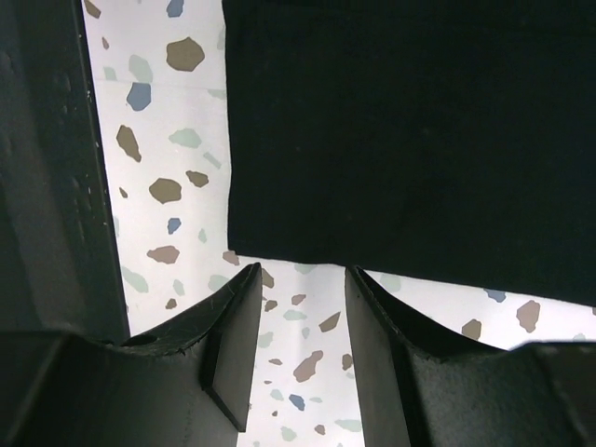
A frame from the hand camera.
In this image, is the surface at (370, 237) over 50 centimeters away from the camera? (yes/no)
No
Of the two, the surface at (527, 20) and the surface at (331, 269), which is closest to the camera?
The surface at (527, 20)
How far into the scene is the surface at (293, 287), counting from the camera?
21.4 centimeters
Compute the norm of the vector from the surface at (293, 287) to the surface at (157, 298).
8.9 centimeters
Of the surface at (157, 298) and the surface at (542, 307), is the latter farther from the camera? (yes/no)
No
